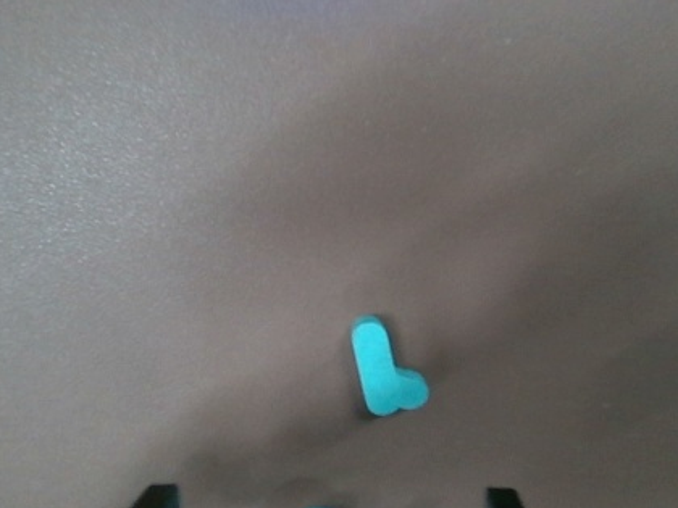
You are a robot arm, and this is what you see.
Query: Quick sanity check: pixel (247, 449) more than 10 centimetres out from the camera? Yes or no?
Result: yes
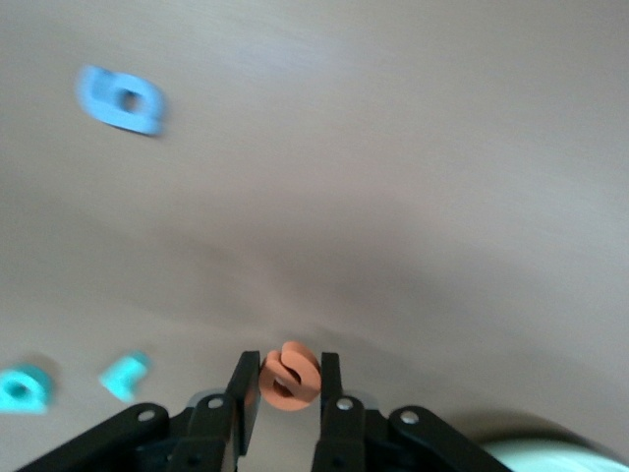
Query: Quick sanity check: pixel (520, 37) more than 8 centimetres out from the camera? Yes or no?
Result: yes
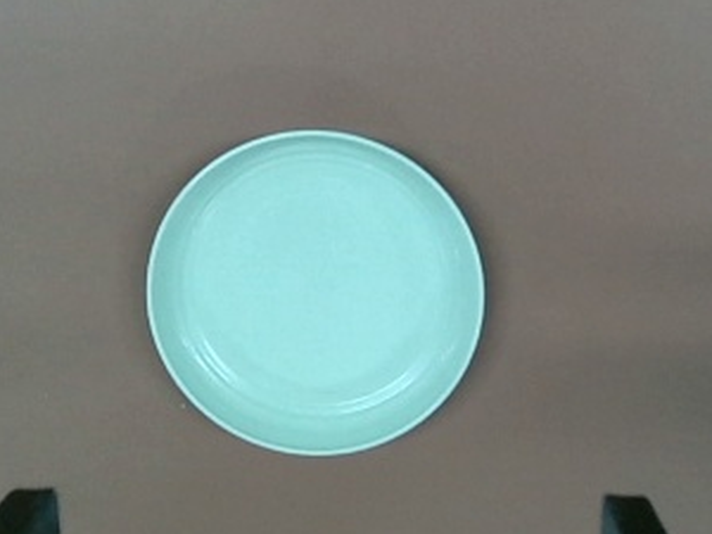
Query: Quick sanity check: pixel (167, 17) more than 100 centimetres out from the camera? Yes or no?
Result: no
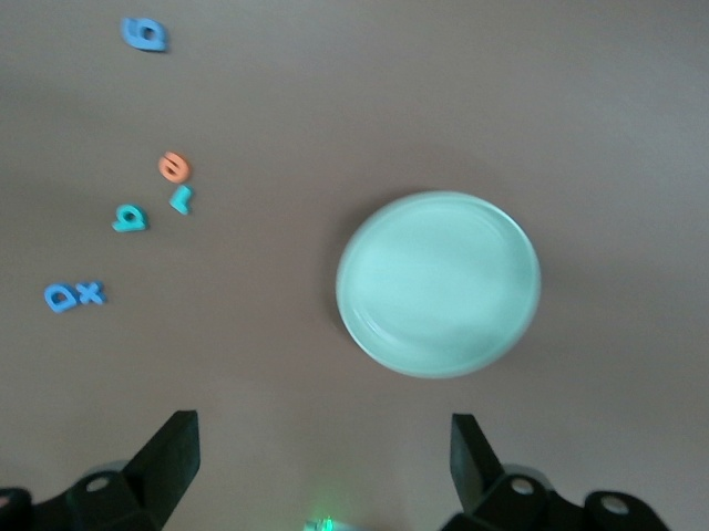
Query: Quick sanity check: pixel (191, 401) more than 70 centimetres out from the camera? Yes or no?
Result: no
